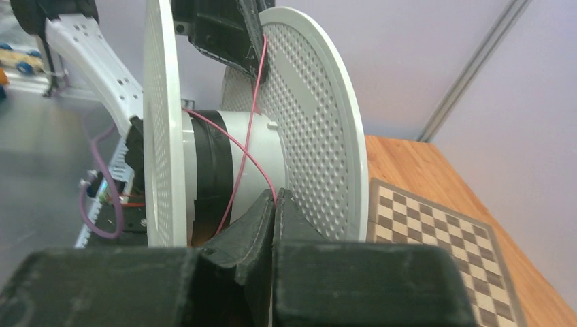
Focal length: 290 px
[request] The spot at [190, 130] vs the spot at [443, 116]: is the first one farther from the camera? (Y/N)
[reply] N
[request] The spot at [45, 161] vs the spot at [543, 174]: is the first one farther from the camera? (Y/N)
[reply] N
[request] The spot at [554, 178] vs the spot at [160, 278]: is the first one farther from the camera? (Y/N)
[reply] Y
